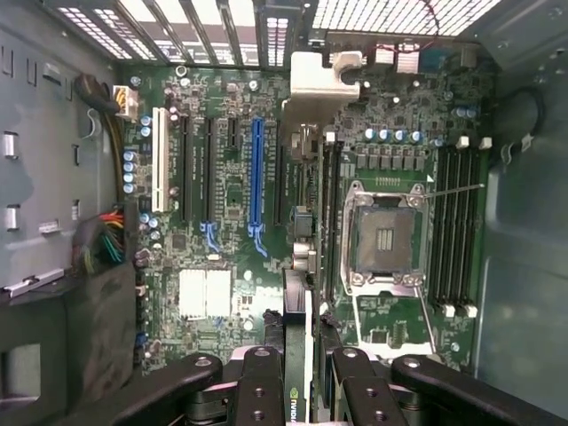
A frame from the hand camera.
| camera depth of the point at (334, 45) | 0.28 meters |
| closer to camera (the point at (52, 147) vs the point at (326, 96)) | the point at (326, 96) |
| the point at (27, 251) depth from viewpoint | 0.20 meters |
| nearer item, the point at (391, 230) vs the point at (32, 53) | the point at (32, 53) |
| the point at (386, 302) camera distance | 0.32 meters |
